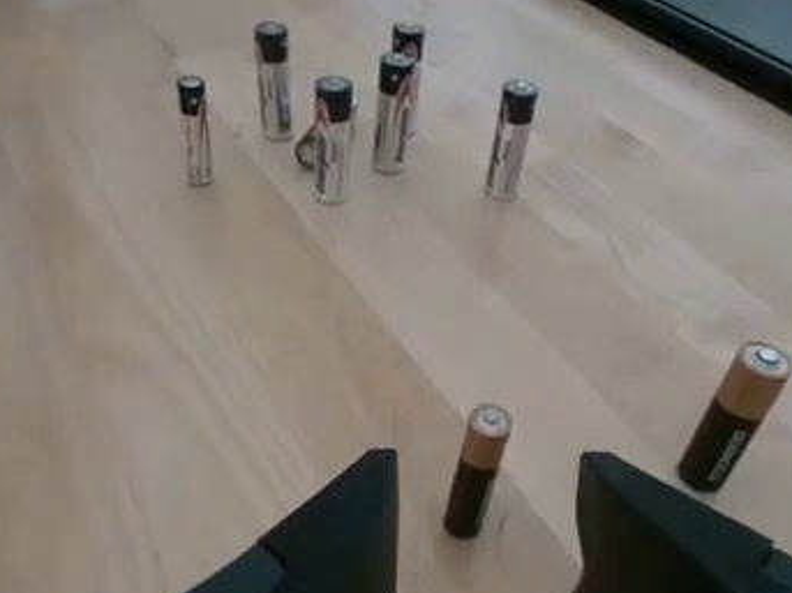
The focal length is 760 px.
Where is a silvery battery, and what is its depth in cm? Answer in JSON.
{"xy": [518, 95], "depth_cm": 28.6}
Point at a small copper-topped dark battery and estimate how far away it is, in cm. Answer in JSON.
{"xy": [488, 432], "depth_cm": 16.6}
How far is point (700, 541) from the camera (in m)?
0.076
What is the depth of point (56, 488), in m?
0.191
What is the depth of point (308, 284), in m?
0.260
